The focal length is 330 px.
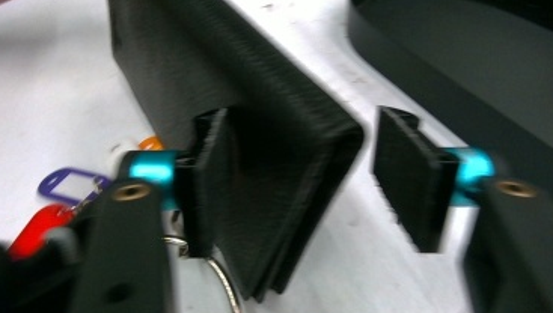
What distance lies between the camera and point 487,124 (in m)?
0.161

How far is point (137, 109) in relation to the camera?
22.2 centimetres

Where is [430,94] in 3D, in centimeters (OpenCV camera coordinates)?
(8.9, -3.6, 18.8)

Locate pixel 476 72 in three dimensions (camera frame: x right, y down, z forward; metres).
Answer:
(0.134, -0.056, 0.216)

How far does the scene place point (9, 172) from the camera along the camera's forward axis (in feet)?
0.639

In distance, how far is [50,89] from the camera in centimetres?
24.5

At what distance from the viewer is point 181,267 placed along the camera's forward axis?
0.148 meters

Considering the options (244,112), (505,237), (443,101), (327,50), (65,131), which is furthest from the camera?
(327,50)

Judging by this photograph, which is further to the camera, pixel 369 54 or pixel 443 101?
pixel 369 54

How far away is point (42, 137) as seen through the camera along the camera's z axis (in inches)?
8.34

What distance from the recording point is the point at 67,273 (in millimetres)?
61

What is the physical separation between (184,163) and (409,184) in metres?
0.059

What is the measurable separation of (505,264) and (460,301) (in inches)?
3.31

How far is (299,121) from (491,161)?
50mm

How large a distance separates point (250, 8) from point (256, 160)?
24.7 centimetres

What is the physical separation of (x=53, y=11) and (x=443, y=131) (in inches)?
14.94

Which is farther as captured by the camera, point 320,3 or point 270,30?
point 320,3

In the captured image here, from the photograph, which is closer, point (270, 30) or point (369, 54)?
point (369, 54)

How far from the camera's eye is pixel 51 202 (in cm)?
17.7

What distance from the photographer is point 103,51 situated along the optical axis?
273 millimetres

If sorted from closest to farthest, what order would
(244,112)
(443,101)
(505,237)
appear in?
(505,237)
(244,112)
(443,101)

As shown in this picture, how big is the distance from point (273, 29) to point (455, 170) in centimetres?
22.8

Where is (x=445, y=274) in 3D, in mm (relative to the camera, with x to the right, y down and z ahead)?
(71, 49, 137)
